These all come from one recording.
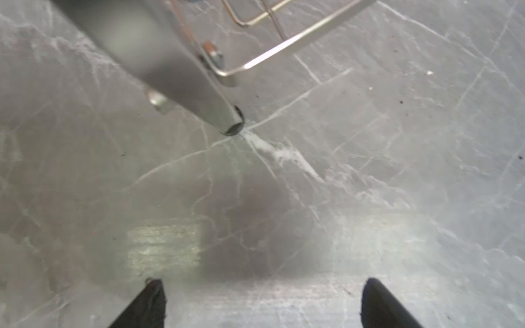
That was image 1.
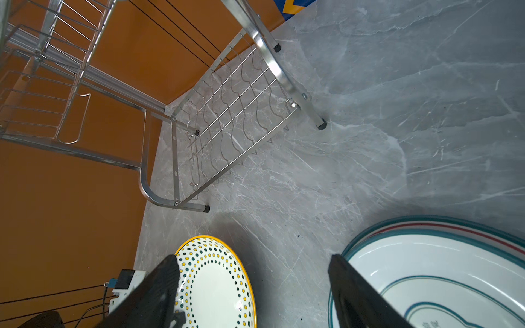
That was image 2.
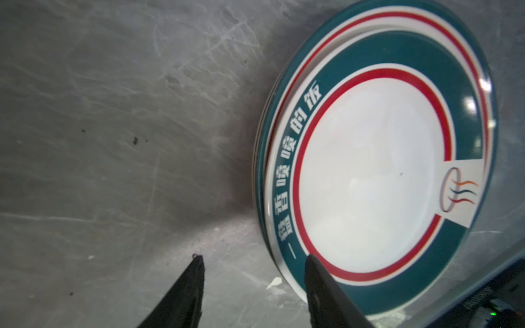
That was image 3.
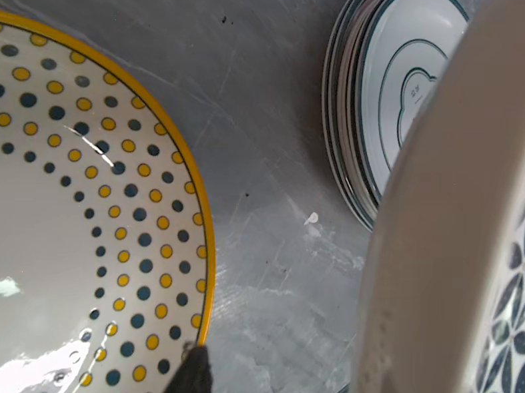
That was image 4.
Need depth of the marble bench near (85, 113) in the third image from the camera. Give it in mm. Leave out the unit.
102
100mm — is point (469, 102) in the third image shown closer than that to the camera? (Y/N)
N.
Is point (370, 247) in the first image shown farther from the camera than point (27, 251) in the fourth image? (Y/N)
N.
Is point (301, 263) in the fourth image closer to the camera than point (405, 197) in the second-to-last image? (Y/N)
N.
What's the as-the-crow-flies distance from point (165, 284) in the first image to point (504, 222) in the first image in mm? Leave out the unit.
193
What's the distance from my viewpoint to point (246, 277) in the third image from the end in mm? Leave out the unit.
266
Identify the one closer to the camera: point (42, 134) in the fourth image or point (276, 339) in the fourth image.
point (42, 134) in the fourth image
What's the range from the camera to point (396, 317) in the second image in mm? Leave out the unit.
59
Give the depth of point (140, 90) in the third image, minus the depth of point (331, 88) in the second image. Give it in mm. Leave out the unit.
-213
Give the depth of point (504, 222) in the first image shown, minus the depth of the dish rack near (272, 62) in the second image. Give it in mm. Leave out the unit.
-58
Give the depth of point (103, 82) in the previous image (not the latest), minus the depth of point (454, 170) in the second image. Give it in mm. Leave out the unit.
-99
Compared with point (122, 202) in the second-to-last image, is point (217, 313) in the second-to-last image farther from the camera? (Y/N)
Y.
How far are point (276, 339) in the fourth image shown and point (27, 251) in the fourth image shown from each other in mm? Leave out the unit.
162
